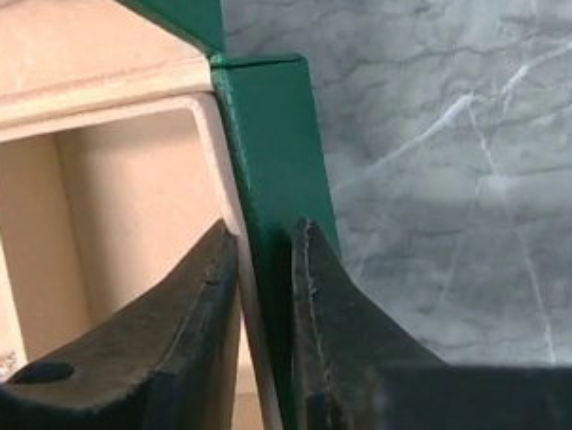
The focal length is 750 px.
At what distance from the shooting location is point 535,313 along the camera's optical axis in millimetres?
183

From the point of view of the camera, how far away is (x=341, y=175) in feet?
0.62

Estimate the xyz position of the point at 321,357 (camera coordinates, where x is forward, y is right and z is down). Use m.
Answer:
(0.082, 0.004, 0.015)

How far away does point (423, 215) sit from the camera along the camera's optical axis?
185 mm

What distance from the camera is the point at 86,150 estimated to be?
20.2 cm

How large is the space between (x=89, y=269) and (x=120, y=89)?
0.269 ft

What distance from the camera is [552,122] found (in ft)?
0.56

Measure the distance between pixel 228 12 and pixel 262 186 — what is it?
6.2cm

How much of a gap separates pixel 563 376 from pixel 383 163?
0.500ft

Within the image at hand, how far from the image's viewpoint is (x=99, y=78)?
0.478 ft

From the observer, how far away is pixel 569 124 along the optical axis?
17.1cm

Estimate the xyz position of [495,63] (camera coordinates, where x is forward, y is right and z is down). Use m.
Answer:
(0.173, 0.049, -0.036)

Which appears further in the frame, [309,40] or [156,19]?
[309,40]

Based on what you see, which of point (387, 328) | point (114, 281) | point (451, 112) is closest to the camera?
point (387, 328)

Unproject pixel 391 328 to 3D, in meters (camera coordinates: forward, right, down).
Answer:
(0.092, 0.013, 0.014)

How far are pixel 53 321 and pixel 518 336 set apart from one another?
12.0 cm

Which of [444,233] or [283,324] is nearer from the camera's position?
[283,324]

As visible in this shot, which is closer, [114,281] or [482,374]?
[482,374]

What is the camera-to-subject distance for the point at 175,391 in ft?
0.24

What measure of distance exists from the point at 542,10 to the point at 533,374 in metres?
0.15

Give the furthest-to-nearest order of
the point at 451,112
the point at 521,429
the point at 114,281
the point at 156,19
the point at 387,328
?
the point at 114,281 → the point at 451,112 → the point at 156,19 → the point at 387,328 → the point at 521,429

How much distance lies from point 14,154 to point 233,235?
0.271 feet

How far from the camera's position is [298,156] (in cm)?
16.9
